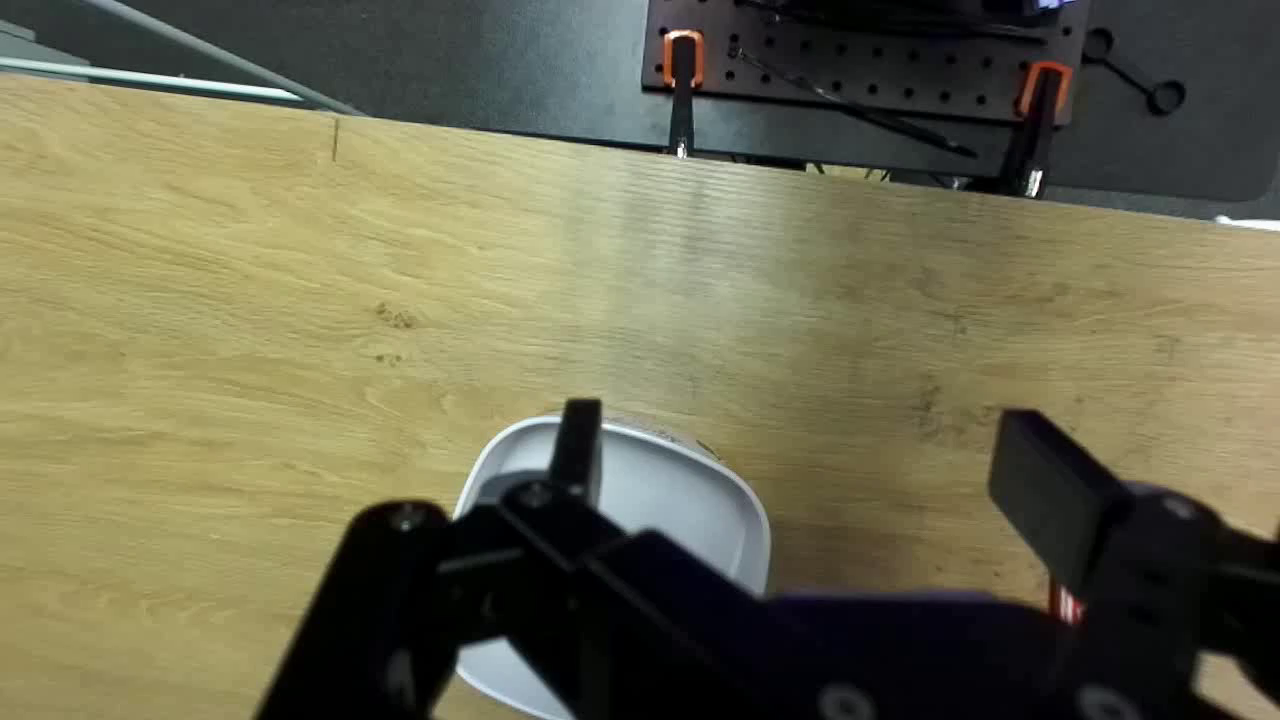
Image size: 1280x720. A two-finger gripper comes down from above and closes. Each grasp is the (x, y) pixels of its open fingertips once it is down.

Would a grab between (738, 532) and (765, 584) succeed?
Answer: No

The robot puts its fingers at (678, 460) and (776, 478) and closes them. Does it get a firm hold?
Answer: No

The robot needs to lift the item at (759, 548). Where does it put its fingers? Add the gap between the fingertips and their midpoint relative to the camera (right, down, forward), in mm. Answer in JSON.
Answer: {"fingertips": [[686, 496], [769, 442]], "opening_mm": 57, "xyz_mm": [47, 61, 416]}

